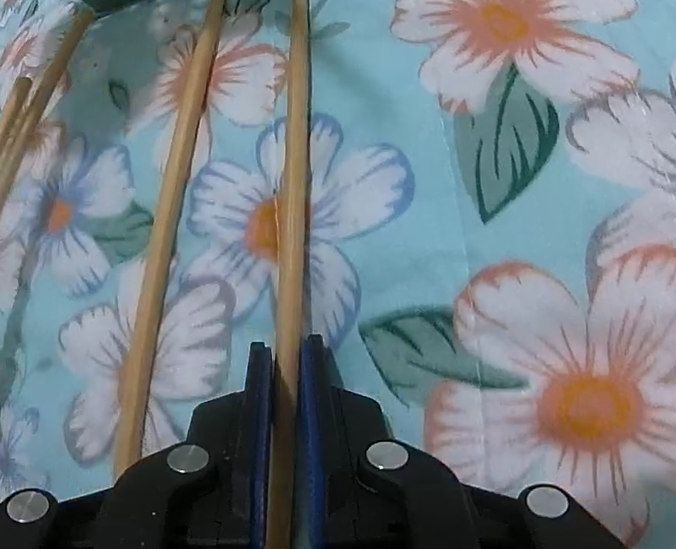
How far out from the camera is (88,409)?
148mm

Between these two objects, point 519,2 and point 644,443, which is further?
point 519,2

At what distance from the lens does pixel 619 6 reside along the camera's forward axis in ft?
0.363

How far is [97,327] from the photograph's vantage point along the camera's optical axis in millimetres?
155

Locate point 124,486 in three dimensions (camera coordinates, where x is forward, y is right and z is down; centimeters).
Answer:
(7.1, -3.2, 3.4)

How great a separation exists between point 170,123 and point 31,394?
0.110 m

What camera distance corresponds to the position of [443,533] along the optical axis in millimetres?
66

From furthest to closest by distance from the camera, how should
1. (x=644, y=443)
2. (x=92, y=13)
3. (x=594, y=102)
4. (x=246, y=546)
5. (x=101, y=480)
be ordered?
(x=92, y=13), (x=101, y=480), (x=594, y=102), (x=644, y=443), (x=246, y=546)

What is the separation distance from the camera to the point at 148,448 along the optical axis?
0.442 feet

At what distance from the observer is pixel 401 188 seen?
0.414 ft

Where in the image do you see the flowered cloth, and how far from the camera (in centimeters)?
[667,181], 9.7 centimeters

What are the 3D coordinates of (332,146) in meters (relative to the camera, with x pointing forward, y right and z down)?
(0.138, -0.001, -0.034)

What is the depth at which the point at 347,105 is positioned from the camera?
14.0 cm

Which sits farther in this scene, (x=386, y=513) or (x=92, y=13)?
(x=92, y=13)

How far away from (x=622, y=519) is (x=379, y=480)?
53 millimetres

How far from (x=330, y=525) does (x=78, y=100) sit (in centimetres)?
20.2

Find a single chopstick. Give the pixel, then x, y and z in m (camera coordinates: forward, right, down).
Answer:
(292, 181), at (0.137, -0.012, -0.025)

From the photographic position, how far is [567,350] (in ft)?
0.325

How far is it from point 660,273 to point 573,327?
0.88 inches
